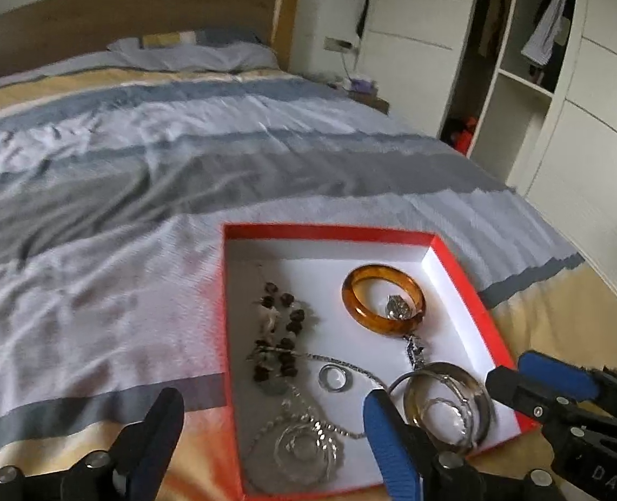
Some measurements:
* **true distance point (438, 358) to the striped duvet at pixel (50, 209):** 17 inches
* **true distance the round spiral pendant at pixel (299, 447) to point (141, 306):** 6 inches
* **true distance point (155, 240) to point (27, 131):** 25 inches
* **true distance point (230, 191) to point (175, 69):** 45 inches
